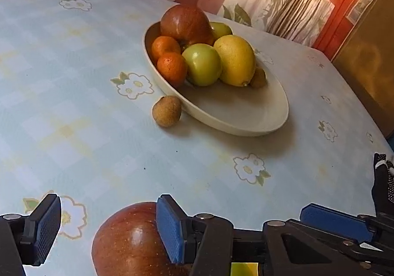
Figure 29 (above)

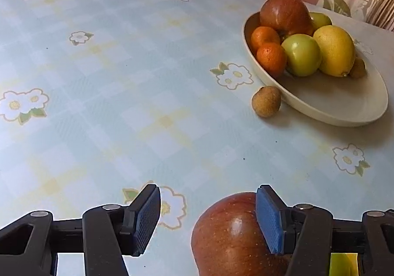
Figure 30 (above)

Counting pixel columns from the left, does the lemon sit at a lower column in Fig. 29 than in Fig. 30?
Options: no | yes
yes
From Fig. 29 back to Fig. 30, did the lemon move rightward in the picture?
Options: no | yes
yes
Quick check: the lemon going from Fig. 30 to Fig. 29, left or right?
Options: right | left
left
